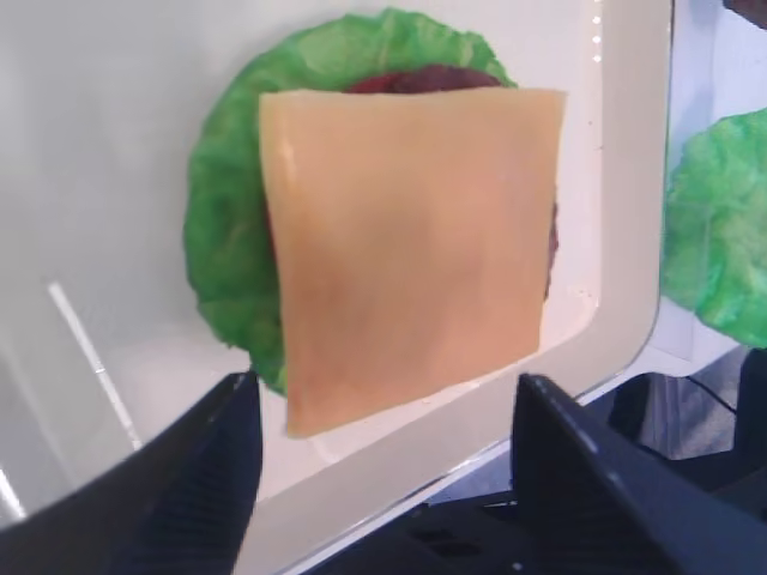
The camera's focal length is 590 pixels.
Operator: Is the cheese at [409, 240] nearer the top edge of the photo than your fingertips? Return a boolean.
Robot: True.
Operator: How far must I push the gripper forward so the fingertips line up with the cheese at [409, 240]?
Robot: About 4.1 cm.
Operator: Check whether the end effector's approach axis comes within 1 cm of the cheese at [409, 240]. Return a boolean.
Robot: False
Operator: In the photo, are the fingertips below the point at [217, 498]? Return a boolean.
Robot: False.
